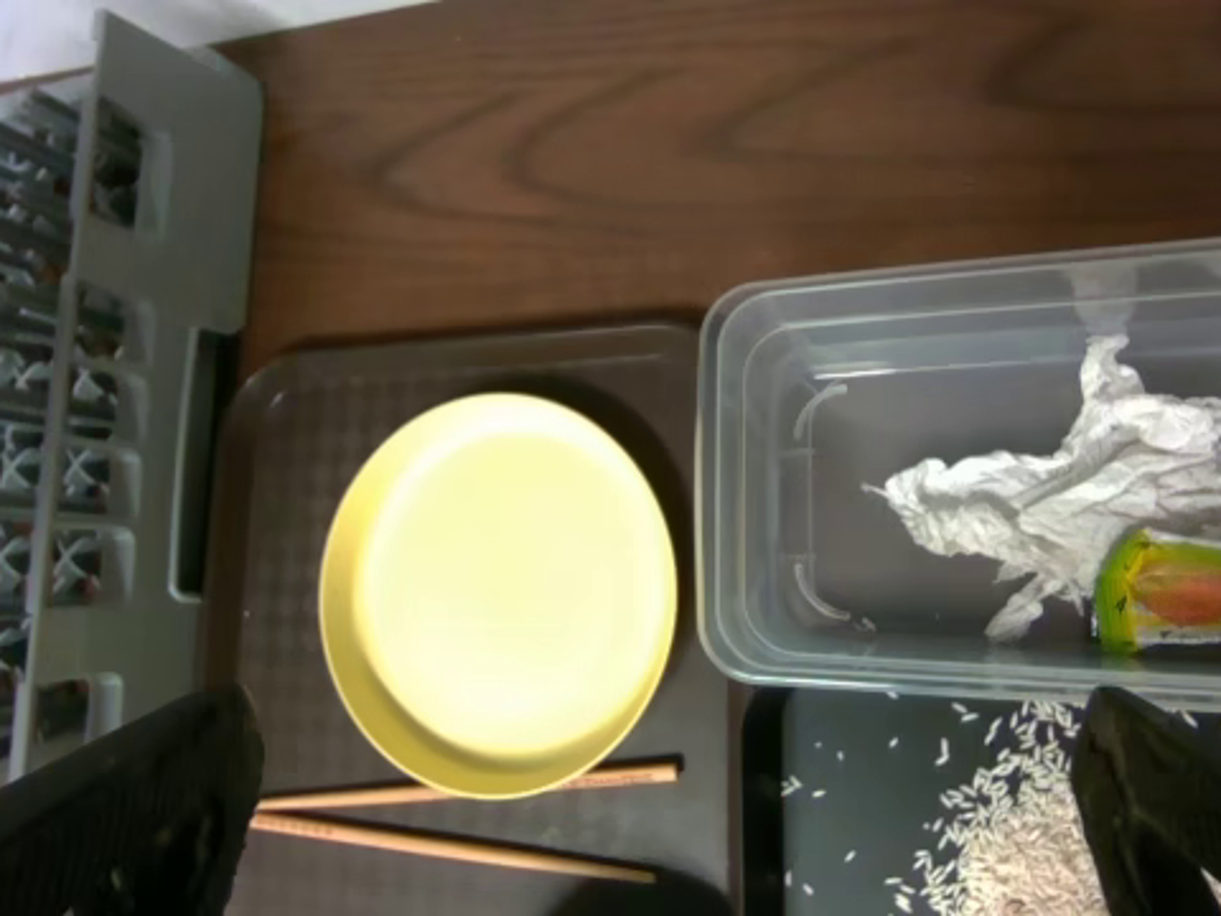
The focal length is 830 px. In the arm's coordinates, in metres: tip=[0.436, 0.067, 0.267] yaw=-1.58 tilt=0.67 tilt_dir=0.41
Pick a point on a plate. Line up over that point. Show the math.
Plate: at (497, 576)
Spot straight below the gripper: (835, 656)
Offset right in the image ≈ -0.171 m
Offset up in the image ≈ 0.029 m
Image right, in the arm's axes = (cos(yaw), sin(yaw)) = (cos(-1.58), sin(-1.58)) = (-0.009, -1.000)
Image up, in the arm's axes = (-sin(yaw), cos(yaw)) = (1.000, -0.009)
Move = offset right × image right + offset up × image up = -0.171 × (-0.009, -1.000) + 0.029 × (1.000, -0.009) = (0.031, 0.171) m
Target = tip + move = (0.436, 0.067) + (0.031, 0.171) = (0.467, 0.238) m
Length of the move = √(0.031² + 0.171²) = 0.174 m
Lined up before the move (within 0.02 m)? 0.174 ≥ 0.02, so no
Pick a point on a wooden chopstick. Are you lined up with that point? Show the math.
Wooden chopstick: at (464, 851)
Spot straight below the gripper: (835, 656)
Offset right in the image ≈ -0.186 m
Offset up in the image ≈ -0.100 m
Image right, in the arm's axes = (cos(yaw), sin(yaw)) = (cos(-1.58), sin(-1.58)) = (-0.009, -1.000)
Image up, in the arm's axes = (-sin(yaw), cos(yaw)) = (1.000, -0.009)
Move = offset right × image right + offset up × image up = -0.186 × (-0.009, -1.000) + (-0.100) × (1.000, -0.009) = (-0.098, 0.187) m
Target = tip + move = (0.436, 0.067) + (-0.098, 0.187) = (0.338, 0.254) m
Length of the move = √((-0.098)² + 0.187²) = 0.211 m
Lined up (within 0.02 m)? 0.211 ≥ 0.02, so no
